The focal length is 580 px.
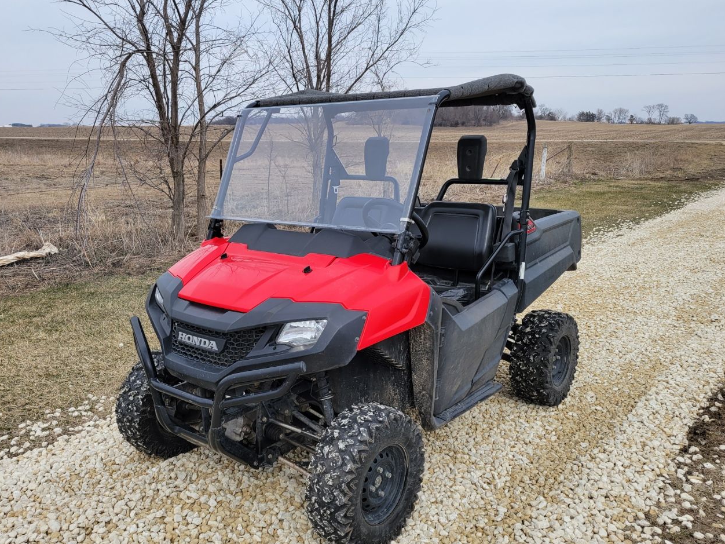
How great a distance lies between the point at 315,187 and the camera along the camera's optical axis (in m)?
3.42

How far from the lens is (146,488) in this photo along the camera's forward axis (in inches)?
125

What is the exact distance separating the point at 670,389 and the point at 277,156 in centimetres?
348

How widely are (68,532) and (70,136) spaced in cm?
4560

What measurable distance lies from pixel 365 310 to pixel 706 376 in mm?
3589

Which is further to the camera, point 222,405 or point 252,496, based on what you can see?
point 252,496

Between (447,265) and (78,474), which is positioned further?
(447,265)

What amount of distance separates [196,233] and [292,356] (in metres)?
7.35

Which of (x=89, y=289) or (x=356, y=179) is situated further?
(x=89, y=289)

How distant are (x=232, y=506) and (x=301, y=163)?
1.97 meters

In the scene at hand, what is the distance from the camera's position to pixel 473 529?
2.95m

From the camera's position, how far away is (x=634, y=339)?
5597mm

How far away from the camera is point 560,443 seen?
3.77 meters

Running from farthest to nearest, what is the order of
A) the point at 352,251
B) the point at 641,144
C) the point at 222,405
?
the point at 641,144 → the point at 352,251 → the point at 222,405

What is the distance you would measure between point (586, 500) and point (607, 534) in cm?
27

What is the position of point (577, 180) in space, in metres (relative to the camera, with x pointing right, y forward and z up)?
(6.95, 19.00, 2.95)

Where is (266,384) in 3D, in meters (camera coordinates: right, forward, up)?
(-0.44, 2.62, -0.51)

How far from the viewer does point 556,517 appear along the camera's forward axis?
3.03 meters

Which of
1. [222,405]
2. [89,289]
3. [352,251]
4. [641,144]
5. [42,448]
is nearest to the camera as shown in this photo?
[222,405]

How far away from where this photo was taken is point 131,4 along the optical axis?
24.6 ft

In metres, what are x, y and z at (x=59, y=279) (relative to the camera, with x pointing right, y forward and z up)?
(-3.81, 7.23, -0.09)

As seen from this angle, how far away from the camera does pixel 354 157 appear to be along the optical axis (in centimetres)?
338

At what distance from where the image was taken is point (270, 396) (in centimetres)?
247
